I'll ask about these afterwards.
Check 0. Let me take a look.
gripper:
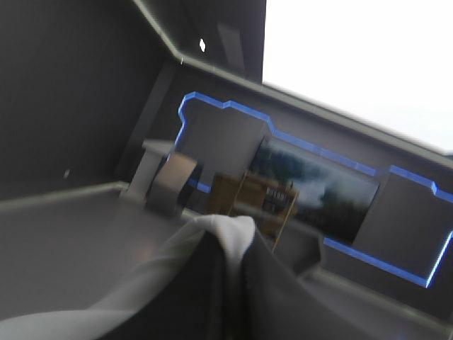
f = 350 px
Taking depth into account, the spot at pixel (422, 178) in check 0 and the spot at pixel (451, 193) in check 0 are 45 cm apart.
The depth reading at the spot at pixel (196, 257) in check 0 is 9 cm.
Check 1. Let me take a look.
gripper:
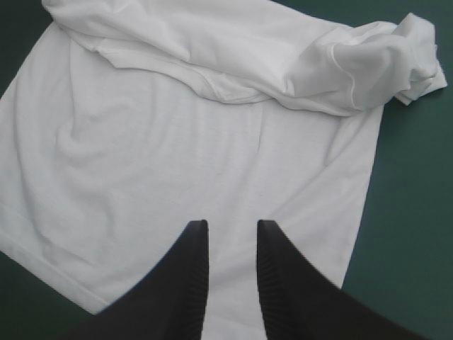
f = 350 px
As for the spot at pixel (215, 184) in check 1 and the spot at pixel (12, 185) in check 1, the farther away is the spot at pixel (12, 185) in check 1.
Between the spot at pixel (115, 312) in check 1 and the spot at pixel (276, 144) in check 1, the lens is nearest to the spot at pixel (115, 312) in check 1.
